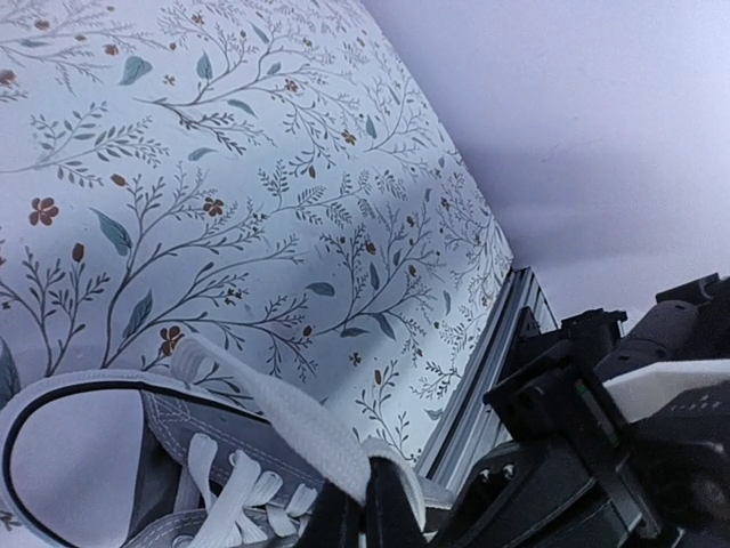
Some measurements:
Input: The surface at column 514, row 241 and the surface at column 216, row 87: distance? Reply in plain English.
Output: The surface at column 514, row 241 and the surface at column 216, row 87 sit about 54.9cm from each other.
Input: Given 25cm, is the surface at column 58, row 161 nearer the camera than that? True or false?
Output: True.
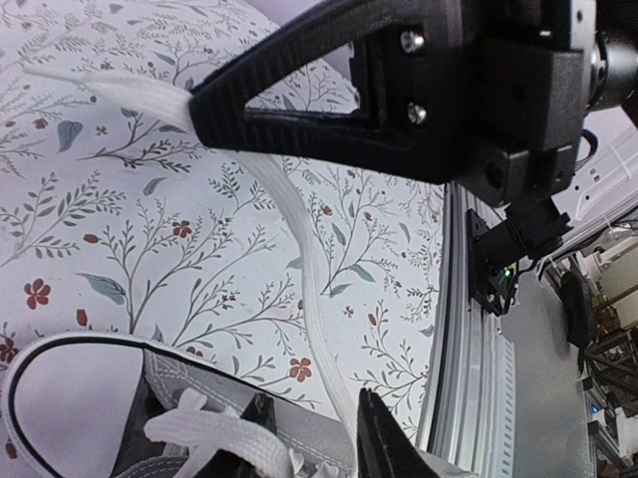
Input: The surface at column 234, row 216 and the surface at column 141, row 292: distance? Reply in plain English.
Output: The surface at column 234, row 216 and the surface at column 141, row 292 sit about 9.4cm from each other.
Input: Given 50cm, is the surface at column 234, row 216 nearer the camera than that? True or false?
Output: True.
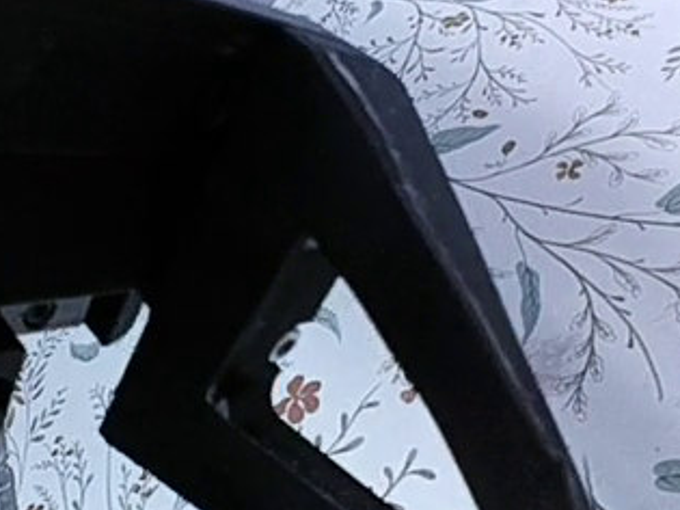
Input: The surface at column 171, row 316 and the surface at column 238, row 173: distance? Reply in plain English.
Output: The surface at column 171, row 316 and the surface at column 238, row 173 sit about 2.3cm from each other.
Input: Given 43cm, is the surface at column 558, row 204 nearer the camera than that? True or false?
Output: True.
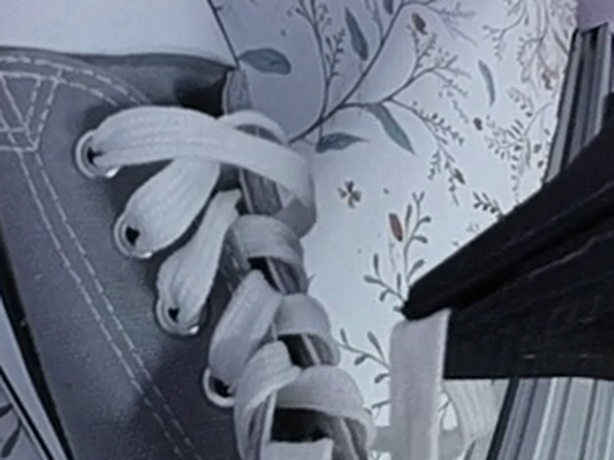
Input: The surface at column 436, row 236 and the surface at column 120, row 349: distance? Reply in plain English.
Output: The surface at column 436, row 236 and the surface at column 120, row 349 sit about 18.1cm from each other.
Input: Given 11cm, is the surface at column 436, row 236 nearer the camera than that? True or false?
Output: False.
